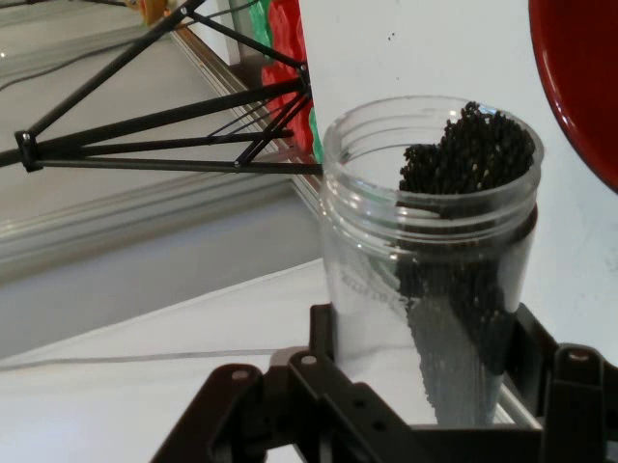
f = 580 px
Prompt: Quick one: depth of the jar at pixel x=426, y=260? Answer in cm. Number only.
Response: 13.6

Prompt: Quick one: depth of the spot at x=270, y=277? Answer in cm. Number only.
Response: 93.9

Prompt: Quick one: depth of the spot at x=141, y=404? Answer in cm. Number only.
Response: 74.6

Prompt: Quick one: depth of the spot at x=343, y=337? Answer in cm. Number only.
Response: 16.5

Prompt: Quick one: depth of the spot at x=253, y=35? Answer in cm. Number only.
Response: 126.3

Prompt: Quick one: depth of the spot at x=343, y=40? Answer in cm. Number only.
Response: 64.3

